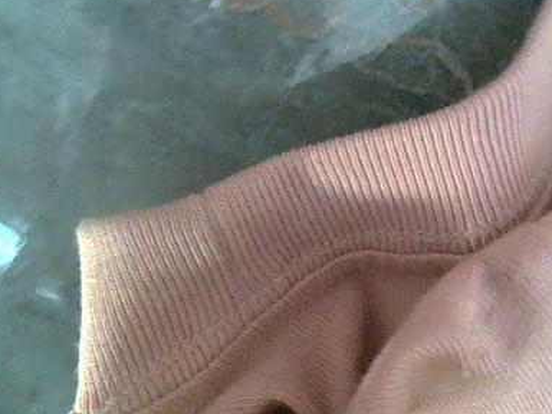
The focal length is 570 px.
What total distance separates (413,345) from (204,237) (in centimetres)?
3.5

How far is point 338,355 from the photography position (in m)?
0.089

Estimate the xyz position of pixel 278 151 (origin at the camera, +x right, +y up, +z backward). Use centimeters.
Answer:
(0.1, 0.9, -8.9)

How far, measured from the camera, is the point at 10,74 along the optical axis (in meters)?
0.081

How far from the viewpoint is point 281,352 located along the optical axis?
0.089 meters

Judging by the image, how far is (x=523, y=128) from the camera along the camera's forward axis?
0.283 ft

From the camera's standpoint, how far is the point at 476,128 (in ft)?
0.279

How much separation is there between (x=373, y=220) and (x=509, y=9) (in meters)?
0.039

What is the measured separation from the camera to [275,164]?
8.6cm

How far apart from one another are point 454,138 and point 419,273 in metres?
0.023

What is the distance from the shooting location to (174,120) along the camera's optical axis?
8.6 centimetres

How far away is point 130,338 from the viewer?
0.088 m

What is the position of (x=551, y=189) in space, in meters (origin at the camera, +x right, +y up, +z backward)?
(0.046, 0.003, -0.091)

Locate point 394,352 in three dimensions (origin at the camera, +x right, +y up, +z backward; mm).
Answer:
(17, -21, -78)

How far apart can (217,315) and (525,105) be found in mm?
58

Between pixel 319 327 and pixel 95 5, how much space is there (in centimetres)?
5.7

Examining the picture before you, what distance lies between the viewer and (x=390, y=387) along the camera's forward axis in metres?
0.076
